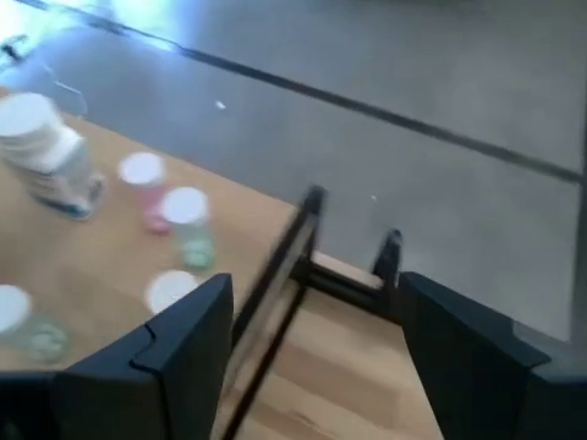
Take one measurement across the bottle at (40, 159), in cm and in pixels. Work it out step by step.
Real size ≈ 4.8 cm
Edges: (19, 179), (73, 131)
Size in the image = √((73 - 19)² + (179 - 131)²) = 72 px
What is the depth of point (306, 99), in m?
1.87
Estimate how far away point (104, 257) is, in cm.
27.9
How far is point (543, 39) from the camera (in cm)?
227.1
